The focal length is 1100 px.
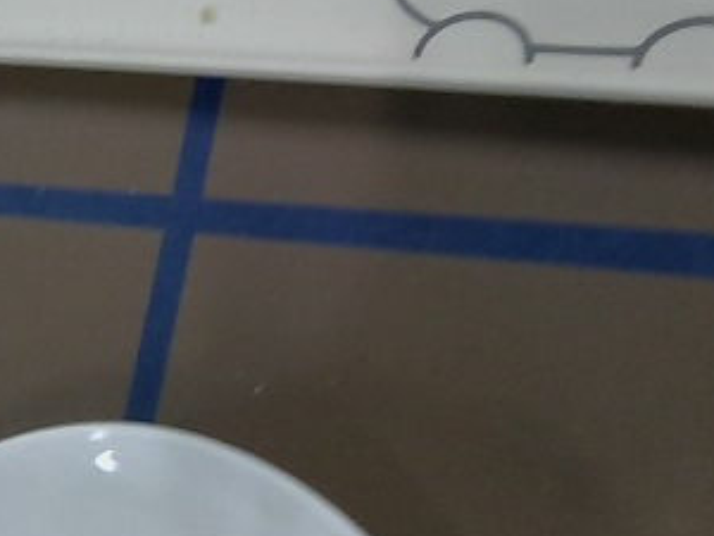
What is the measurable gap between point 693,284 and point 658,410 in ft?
0.097

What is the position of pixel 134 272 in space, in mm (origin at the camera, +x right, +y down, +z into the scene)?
(-63, 1, 309)

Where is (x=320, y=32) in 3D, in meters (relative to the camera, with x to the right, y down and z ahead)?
(-0.010, -0.066, 0.302)

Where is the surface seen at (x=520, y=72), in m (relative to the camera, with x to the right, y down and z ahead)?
(0.040, -0.048, 0.271)

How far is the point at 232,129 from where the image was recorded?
0.308 metres

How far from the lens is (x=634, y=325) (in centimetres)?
25.6

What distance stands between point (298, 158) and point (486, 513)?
0.105m

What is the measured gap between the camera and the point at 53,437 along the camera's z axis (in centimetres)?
26.5

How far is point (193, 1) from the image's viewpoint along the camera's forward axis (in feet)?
1.051

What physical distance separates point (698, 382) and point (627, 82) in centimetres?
7.1

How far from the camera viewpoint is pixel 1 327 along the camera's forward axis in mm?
323

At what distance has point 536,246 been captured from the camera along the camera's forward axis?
268 millimetres

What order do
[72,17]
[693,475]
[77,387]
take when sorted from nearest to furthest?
[693,475] → [77,387] → [72,17]

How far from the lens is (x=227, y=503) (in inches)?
9.86

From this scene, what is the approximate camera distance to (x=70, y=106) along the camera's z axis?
1.087 ft

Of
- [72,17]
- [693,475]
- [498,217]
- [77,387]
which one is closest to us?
[693,475]

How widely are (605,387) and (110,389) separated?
0.439 ft

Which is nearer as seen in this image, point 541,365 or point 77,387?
point 541,365

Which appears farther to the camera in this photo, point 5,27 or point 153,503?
point 5,27

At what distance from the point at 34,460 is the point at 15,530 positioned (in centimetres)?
2.0

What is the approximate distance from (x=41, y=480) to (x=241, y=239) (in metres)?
0.081

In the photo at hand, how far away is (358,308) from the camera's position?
0.282m
